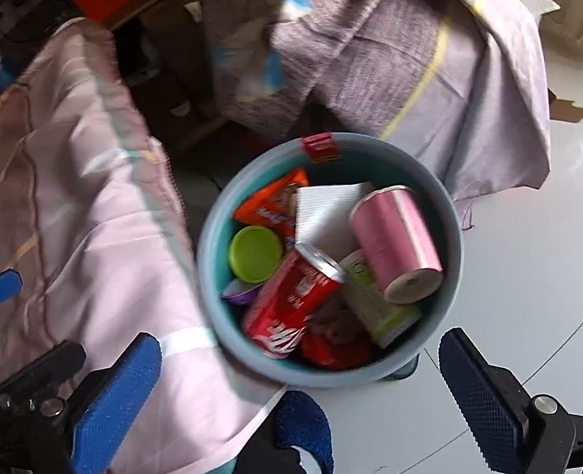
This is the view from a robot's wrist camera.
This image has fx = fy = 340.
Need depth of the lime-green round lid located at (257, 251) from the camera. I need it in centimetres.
34.3 cm.
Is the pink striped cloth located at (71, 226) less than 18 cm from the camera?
Nope.
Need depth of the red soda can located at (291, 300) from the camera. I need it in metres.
0.275 m.
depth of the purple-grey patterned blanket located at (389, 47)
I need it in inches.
12.2 in.
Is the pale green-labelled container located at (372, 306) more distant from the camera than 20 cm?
Yep.
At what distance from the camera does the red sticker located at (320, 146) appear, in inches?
13.2 in.
